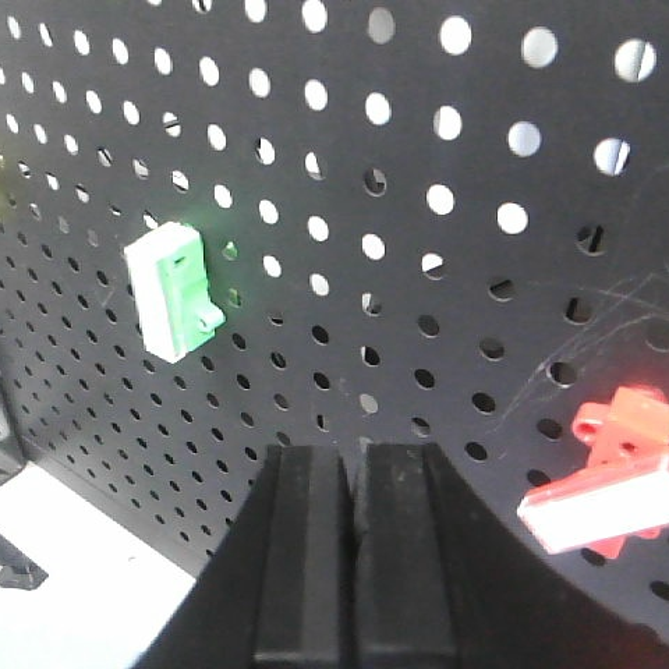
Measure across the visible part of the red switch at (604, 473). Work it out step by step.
True size ≈ 2.7 cm
Endpoints: (577, 414), (632, 534)
Size in pixels = √((632 − 577)² + (534 − 414)²) = 132 px
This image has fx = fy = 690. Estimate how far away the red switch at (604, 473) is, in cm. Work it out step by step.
Distance = focal length × true size / size in pixels = 690 × 2.7 / 132 = 14.1 cm
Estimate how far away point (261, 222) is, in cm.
19.2
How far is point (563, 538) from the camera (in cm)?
15.5
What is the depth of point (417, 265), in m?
0.17
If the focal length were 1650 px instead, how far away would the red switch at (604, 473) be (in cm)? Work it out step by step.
Distance = focal length × true size / size in pixels = 1650 × 2.7 / 132 = 33.8 cm
